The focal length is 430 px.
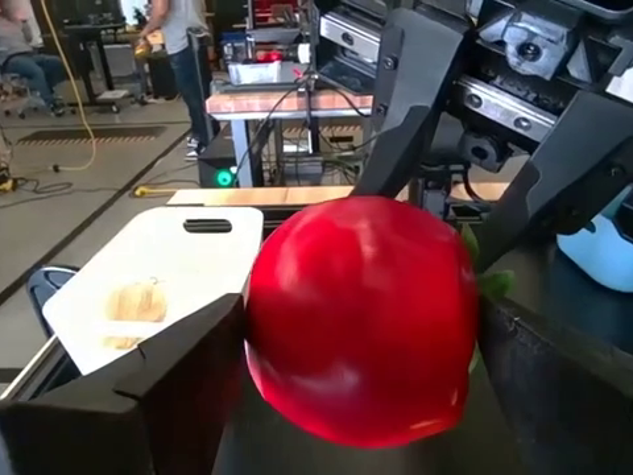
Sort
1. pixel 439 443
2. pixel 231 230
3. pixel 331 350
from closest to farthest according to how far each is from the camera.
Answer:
pixel 331 350 → pixel 439 443 → pixel 231 230

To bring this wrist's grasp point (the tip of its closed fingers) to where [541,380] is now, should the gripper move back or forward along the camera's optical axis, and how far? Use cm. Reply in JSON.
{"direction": "back", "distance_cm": 3.2}

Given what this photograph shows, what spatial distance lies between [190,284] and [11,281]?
7.162 ft

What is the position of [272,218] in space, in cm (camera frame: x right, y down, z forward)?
(-6.1, -2.7, 59.9)

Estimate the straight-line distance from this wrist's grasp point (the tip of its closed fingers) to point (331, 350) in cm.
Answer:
2.0

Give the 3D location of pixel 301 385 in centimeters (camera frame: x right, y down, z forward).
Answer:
(-0.3, 3.3, 9.5)

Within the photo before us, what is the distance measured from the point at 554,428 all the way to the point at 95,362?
348 millimetres

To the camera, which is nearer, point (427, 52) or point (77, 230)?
point (427, 52)

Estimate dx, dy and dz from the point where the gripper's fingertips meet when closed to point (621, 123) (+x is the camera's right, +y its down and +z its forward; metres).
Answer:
(0.078, -0.054, 0.015)

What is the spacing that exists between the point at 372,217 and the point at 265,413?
0.27 metres

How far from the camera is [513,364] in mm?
86

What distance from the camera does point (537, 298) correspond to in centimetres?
43.2

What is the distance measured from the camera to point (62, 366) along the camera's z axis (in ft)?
1.23

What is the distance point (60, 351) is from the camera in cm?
38.4

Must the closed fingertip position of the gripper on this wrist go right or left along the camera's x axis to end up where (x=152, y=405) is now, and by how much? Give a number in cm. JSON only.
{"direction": "left", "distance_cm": 3.6}

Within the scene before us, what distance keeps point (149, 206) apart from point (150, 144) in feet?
4.89

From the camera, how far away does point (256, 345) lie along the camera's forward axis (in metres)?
0.10

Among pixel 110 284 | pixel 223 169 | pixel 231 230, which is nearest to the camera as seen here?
pixel 110 284

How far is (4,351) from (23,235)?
3.739 ft

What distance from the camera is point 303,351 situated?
0.307 ft

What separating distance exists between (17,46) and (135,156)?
5.377 ft

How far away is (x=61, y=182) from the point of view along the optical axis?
3.36 meters

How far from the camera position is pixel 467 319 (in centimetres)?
9.6

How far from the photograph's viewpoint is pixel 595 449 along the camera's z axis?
0.208ft

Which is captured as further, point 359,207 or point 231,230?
point 231,230

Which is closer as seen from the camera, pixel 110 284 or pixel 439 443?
pixel 439 443

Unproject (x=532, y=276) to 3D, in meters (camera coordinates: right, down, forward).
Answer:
(0.239, 0.043, 0.465)
